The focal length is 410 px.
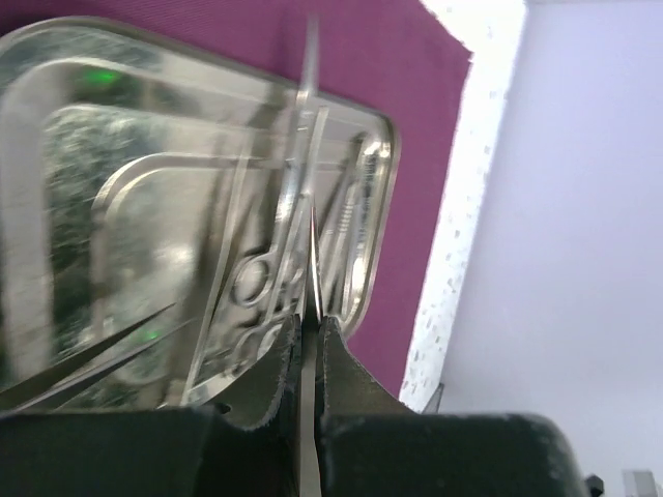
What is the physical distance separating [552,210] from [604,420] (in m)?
0.405

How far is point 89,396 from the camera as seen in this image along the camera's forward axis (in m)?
0.138

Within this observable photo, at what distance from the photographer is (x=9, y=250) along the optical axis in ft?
0.350

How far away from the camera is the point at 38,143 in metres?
0.106

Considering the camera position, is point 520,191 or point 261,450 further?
point 520,191

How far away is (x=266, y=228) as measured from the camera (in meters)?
0.200

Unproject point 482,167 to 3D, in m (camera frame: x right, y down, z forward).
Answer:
(0.226, -0.133, 0.632)

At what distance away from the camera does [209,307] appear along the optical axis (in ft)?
0.587

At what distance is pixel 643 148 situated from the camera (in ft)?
2.025

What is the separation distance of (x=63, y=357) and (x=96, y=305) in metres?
0.018

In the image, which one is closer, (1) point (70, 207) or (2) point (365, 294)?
(1) point (70, 207)

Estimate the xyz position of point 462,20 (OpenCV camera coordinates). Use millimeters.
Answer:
(116, -216, 372)

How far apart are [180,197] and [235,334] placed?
79 mm

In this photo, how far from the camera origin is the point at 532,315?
2.486ft

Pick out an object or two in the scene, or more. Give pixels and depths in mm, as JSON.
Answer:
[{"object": "tray", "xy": [391, 155], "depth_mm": 300}, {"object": "tweezers", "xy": [314, 143], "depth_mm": 216}, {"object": "ringed scissors", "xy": [254, 281], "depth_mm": 202}]

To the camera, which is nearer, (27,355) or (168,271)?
(27,355)

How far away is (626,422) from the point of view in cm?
72.1

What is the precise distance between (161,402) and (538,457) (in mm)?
170
